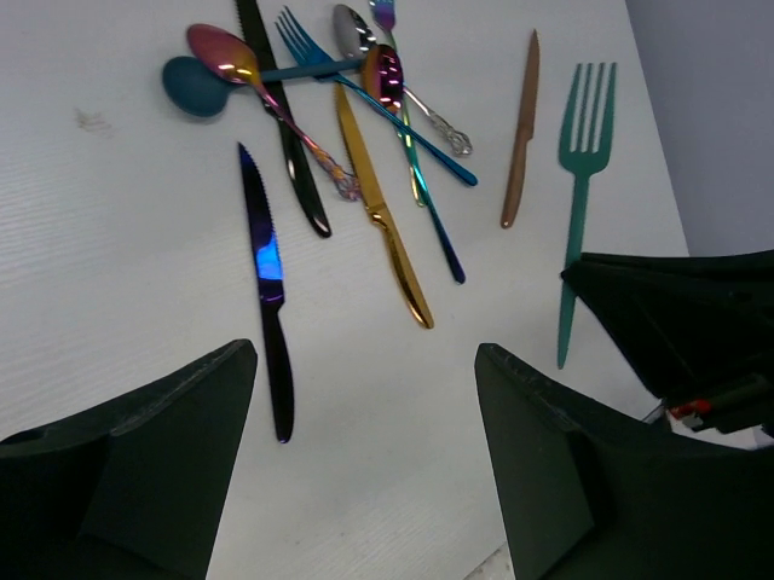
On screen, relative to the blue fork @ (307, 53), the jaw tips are lower.
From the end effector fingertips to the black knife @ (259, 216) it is 0.214 m.
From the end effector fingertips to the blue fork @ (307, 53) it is 0.292 m.
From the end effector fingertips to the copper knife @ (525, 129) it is 0.396 m.
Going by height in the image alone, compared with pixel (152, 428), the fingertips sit higher.
